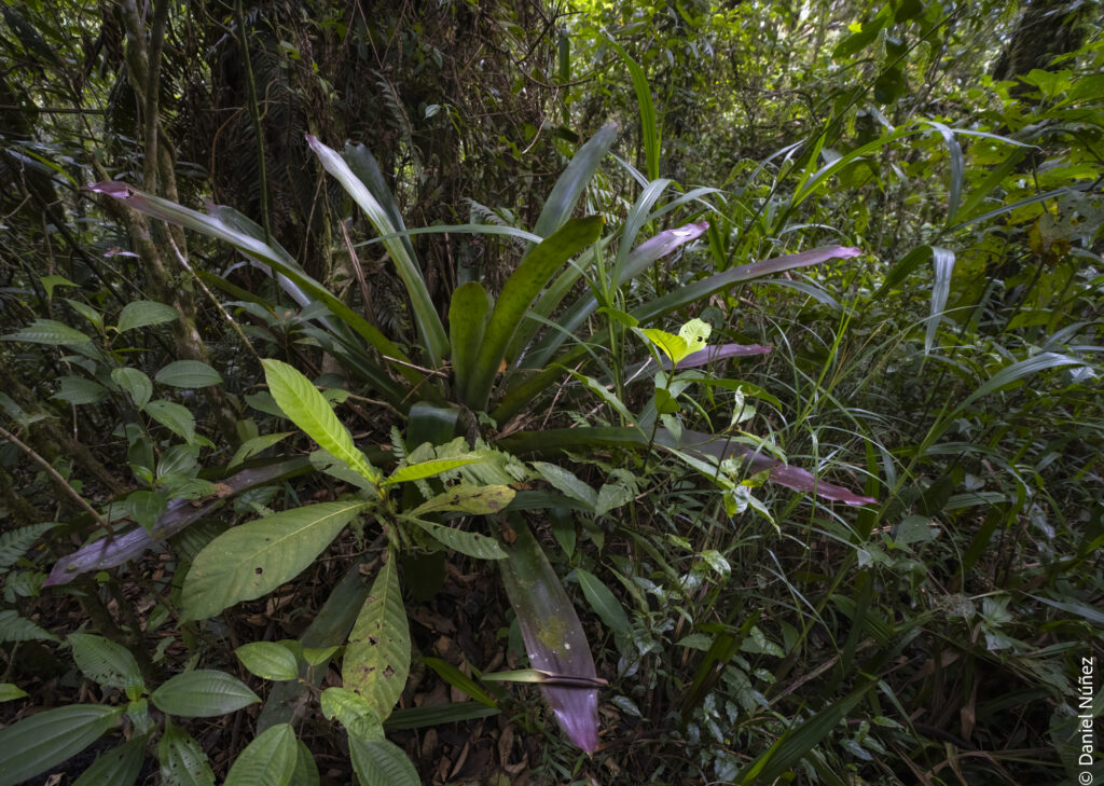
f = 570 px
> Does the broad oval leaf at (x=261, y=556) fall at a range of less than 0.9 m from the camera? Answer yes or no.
Yes.
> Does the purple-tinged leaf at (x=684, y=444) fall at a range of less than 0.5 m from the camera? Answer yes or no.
No.
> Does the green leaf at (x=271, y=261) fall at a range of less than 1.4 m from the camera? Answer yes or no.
Yes.
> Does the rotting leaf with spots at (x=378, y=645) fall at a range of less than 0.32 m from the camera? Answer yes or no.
No.
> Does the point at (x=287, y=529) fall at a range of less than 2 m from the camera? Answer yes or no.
Yes.
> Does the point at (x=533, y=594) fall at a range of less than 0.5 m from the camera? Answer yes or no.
No.
